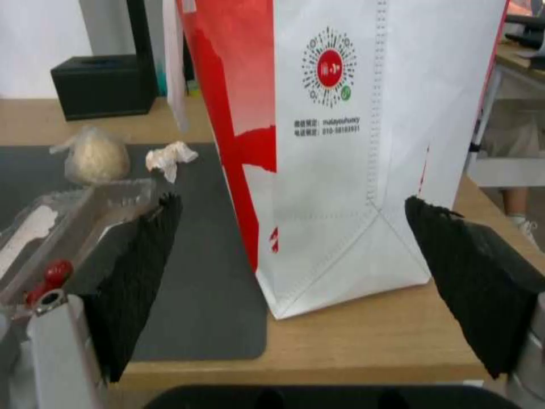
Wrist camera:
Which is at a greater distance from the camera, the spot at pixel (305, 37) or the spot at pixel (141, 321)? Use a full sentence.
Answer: As for the spot at pixel (305, 37) and the spot at pixel (141, 321), the farther away is the spot at pixel (305, 37).
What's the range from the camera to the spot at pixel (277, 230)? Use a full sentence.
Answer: Judging by eye, the spot at pixel (277, 230) is 269 millimetres from the camera.
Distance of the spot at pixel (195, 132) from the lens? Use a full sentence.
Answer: From the viewpoint of this photo, the spot at pixel (195, 132) is 645 millimetres away.
